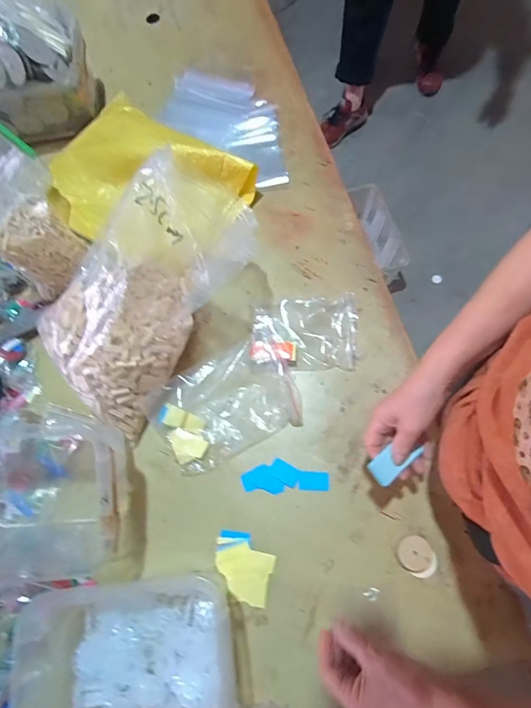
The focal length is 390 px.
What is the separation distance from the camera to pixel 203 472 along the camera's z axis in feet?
1.895

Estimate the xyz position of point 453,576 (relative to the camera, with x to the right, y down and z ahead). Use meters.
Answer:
(0.250, 0.296, 0.508)

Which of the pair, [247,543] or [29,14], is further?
[29,14]

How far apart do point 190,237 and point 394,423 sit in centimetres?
33.1

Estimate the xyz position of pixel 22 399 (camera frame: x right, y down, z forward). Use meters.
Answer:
(-0.401, 0.076, 0.634)

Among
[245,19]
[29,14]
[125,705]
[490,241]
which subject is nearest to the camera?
[125,705]

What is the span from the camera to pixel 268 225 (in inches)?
28.05

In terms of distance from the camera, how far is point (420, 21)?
1.544m

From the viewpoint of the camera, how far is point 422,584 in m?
0.512

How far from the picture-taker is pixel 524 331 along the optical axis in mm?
364

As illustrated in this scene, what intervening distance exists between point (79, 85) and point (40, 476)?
70.2 cm

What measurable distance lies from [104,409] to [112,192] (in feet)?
1.394

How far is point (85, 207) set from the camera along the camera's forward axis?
0.733 meters

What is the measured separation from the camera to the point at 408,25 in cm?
154.1

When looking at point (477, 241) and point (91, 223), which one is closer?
point (91, 223)

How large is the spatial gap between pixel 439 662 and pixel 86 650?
455mm

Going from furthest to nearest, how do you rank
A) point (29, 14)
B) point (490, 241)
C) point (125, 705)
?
point (490, 241), point (29, 14), point (125, 705)

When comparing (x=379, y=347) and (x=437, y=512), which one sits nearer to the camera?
(x=437, y=512)

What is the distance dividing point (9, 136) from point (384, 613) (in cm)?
91.8

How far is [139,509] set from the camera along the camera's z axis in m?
0.581

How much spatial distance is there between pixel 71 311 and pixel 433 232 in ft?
4.484

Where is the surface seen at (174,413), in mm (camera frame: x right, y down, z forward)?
(-141, 92, 593)

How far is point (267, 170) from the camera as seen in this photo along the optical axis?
749 millimetres
